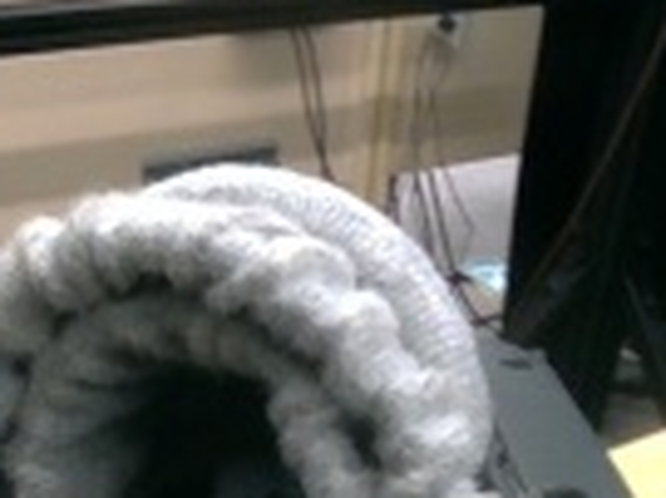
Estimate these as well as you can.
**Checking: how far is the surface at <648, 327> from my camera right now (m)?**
It's about 1.560 m away.

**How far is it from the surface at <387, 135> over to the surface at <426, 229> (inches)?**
Just about 8.9 in.

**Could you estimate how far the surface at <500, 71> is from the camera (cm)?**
Looks like 172.0 cm.

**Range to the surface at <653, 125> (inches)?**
Maybe 56.5 in.

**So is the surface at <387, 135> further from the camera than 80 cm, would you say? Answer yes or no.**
yes

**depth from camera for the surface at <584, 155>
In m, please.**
It's about 1.502 m away.

